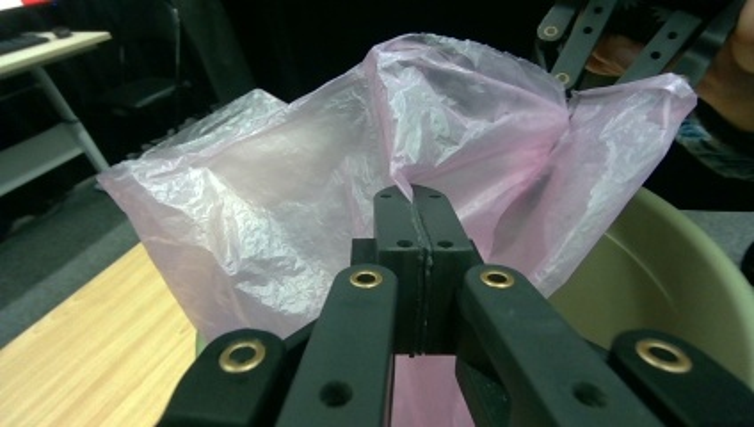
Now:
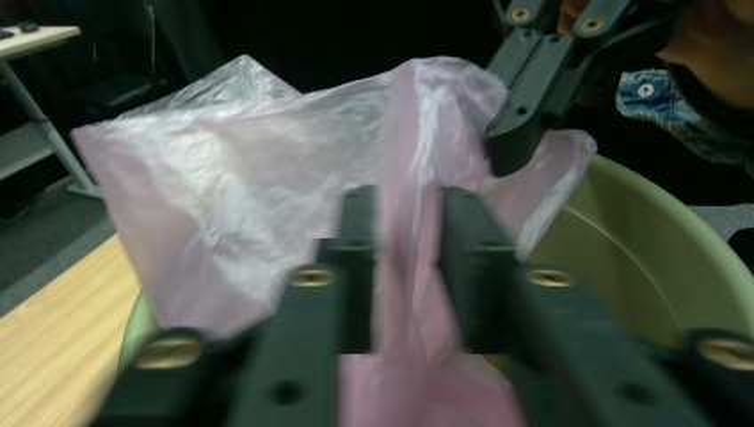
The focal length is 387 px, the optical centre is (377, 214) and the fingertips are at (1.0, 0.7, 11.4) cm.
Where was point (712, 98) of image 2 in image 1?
[724, 122]
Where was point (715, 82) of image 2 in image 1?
[726, 110]
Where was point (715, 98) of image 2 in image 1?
[727, 122]
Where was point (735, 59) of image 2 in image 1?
[739, 96]
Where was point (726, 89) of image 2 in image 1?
[734, 115]
